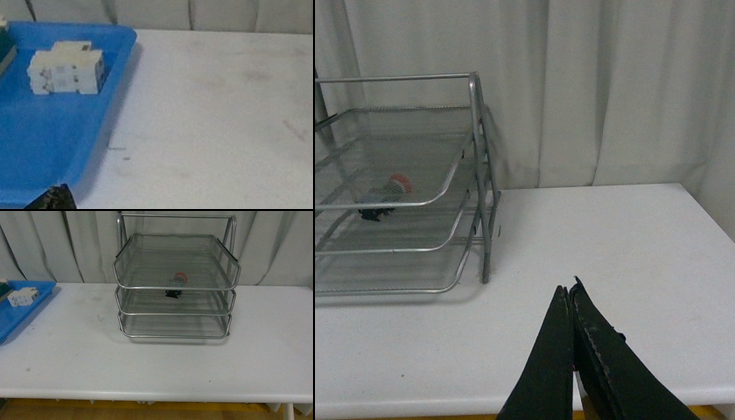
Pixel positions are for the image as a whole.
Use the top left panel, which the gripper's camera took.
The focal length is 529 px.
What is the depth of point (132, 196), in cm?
46.7
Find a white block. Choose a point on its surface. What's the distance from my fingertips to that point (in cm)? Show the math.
Where the fingertips would meet: at (278, 192), depth ≈ 10.2 cm
White block: at (68, 69), depth ≈ 59.4 cm
Forward = object depth − fingertip depth = 59.4 − 10.2 = 49.2 cm
Right of the fingertips ≈ -19.4 cm
Down from the fingertips ≈ -3.4 cm
Straight-line distance = √(forward² + right² + down²) = √(49.2² + (-19.4)² + (-3.4)²) = 53.0 cm
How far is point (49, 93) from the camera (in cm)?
60.3
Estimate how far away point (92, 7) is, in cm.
71.8
